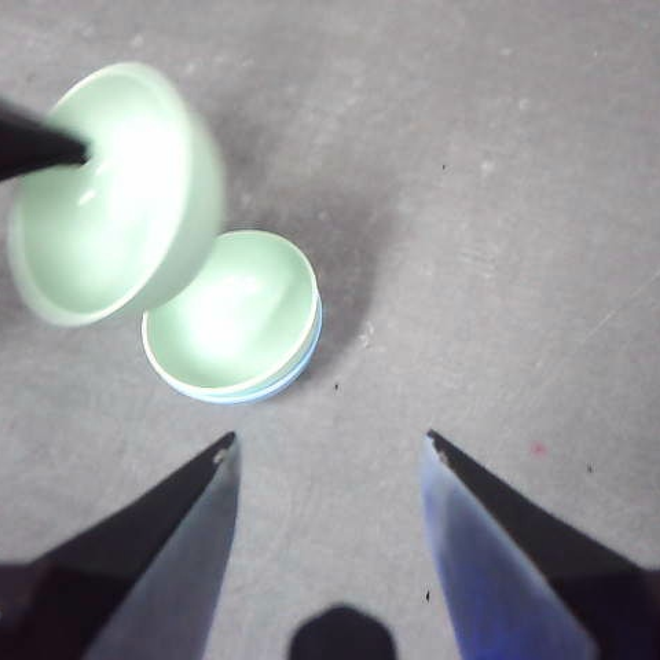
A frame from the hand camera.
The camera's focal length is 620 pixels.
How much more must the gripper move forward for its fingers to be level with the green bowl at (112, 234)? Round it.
The green bowl at (112, 234) is 28 cm ahead.
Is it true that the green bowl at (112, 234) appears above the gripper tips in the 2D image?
Yes.
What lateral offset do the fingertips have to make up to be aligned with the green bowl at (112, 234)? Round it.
It's 14 cm to the left.
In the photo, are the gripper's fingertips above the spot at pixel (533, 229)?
No.
